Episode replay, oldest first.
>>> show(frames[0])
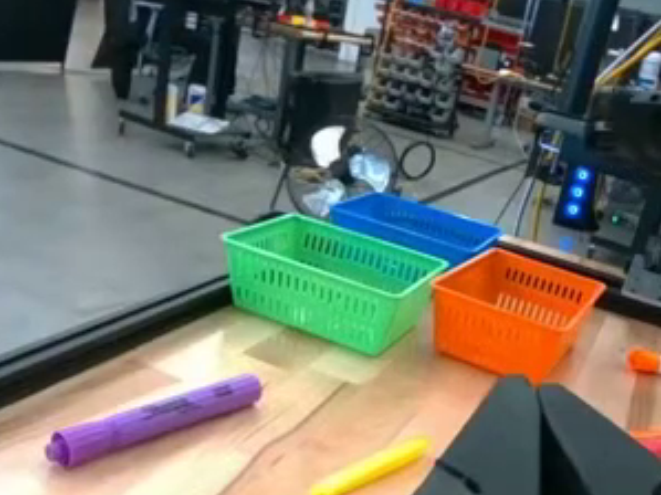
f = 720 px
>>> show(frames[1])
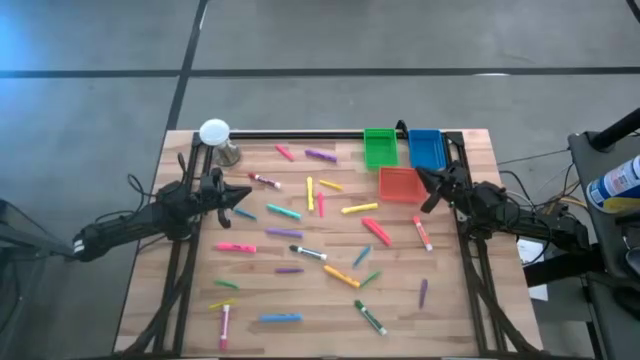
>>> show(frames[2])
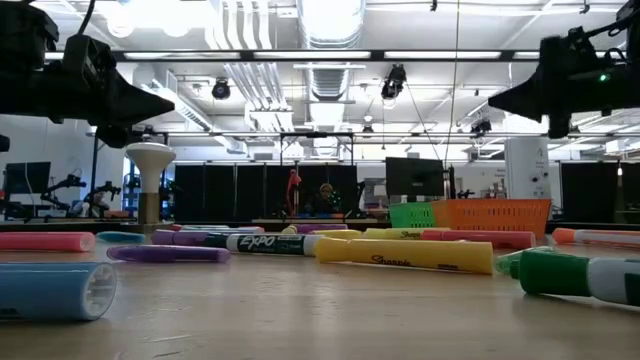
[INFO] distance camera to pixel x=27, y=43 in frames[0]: 3.5 m
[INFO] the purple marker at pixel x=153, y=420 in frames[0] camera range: 0.3 m
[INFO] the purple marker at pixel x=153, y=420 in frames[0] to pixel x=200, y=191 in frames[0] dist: 2.4 m
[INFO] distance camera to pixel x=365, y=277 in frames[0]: 0.5 m
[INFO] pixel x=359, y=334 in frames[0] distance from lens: 0.4 m
